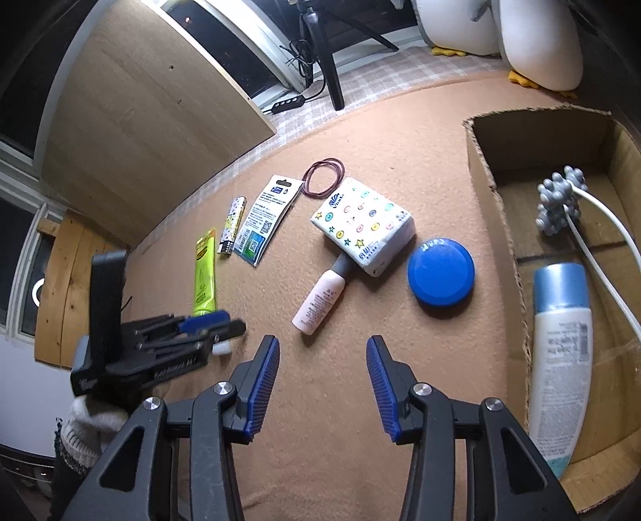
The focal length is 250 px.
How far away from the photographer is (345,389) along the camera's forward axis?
0.183 metres

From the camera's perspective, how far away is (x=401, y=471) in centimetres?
13.8

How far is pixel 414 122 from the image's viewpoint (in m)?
0.216

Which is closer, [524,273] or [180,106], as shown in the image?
[524,273]

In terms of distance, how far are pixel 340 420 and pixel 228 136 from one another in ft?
1.361

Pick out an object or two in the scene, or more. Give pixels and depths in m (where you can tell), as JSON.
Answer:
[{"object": "pale-blue cap", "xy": [561, 287]}, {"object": "open corrugated cardboard box", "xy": [493, 188], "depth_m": 0.103}]

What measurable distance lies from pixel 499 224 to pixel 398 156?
0.141 meters

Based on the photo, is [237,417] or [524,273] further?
[524,273]

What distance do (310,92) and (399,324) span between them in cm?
39.2

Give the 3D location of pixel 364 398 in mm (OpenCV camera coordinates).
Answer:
(33, 91, 173)

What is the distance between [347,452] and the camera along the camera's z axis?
164 mm

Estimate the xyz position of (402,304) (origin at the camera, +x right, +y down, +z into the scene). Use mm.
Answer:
(60, 19, 179)

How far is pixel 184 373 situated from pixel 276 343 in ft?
0.330

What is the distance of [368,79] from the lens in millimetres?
280

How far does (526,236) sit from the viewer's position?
0.442 ft

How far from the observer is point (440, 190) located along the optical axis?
0.185 metres

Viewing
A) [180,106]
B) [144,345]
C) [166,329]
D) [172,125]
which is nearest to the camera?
[144,345]

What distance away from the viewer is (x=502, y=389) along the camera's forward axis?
4.85 inches
